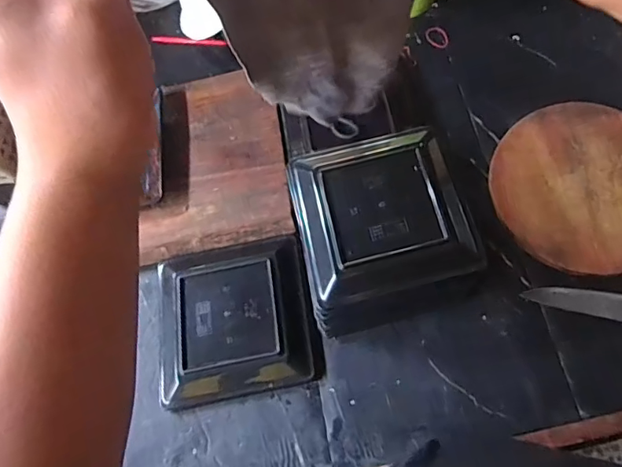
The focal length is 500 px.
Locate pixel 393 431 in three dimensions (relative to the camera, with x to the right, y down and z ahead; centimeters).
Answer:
(10.2, 23.5, 61.2)

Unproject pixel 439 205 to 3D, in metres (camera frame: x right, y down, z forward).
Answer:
(0.150, -0.033, 0.562)

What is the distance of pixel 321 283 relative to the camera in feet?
1.851

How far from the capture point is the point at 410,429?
609 millimetres

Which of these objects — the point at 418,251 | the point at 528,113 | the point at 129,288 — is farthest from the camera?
the point at 528,113

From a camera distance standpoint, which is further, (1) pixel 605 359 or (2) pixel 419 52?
(2) pixel 419 52

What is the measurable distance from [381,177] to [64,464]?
411 mm

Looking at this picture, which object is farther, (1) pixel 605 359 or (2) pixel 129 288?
(1) pixel 605 359

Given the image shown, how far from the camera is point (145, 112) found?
0.747 ft

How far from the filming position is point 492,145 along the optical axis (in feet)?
2.327

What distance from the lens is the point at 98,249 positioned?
9.75 inches

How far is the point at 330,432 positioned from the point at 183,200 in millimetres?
368

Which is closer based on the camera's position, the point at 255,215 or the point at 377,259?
the point at 377,259

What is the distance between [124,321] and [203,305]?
379 mm

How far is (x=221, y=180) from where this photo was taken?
2.385ft

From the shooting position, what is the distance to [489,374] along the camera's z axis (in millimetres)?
611

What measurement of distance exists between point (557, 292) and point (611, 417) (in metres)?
0.154

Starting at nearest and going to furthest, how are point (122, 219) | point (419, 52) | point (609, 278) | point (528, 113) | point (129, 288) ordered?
point (122, 219) → point (129, 288) → point (609, 278) → point (528, 113) → point (419, 52)

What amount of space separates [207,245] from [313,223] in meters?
0.196

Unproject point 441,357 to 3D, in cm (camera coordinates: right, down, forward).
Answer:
(16.7, 15.4, 62.8)

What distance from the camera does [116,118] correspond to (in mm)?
216

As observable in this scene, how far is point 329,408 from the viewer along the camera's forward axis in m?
0.630

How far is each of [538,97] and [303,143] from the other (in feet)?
1.218
